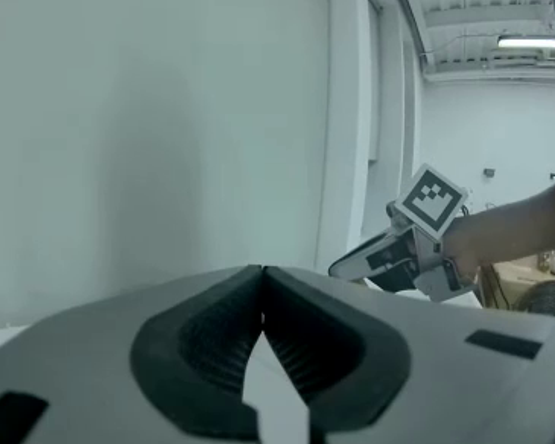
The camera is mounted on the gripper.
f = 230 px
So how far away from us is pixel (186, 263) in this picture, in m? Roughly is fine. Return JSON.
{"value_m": 0.63}

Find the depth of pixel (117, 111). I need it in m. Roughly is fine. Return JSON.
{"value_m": 0.37}

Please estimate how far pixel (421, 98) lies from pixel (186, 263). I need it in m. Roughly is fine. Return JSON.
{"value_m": 3.66}

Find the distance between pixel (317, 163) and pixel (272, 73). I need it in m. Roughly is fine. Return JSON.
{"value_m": 0.48}

